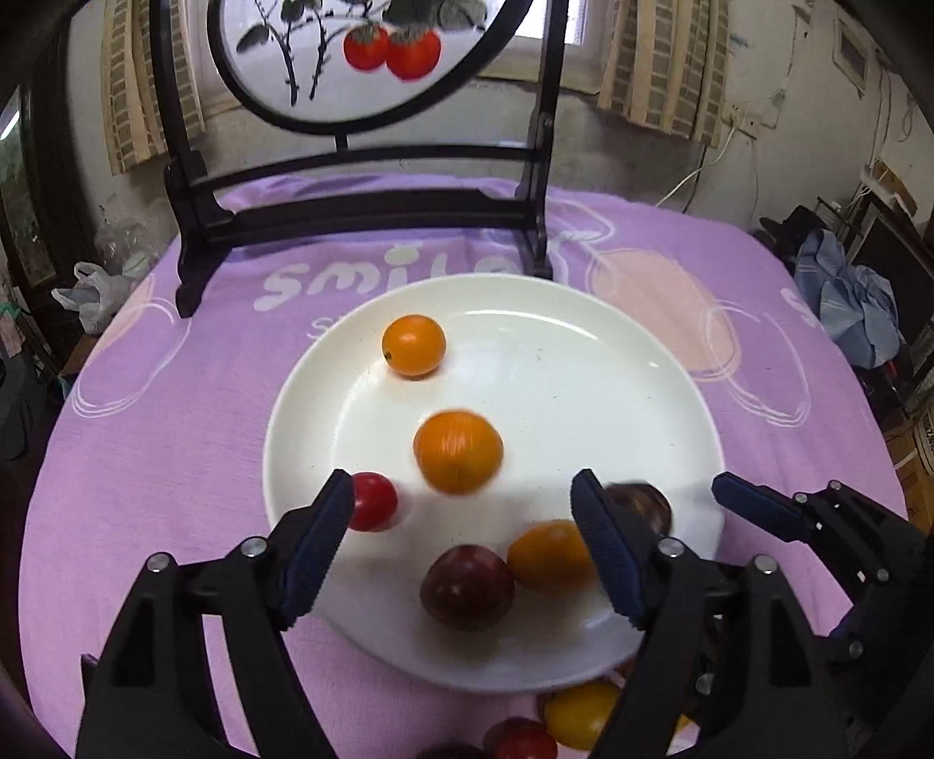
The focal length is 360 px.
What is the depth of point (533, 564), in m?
0.13
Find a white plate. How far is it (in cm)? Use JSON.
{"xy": [575, 386], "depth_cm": 22.9}
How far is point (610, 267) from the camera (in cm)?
31.0
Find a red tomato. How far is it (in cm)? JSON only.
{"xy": [374, 494], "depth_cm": 15.6}
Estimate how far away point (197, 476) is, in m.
0.18
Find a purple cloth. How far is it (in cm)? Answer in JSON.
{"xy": [157, 441], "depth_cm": 18.5}
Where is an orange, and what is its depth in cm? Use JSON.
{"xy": [459, 449], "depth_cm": 17.0}
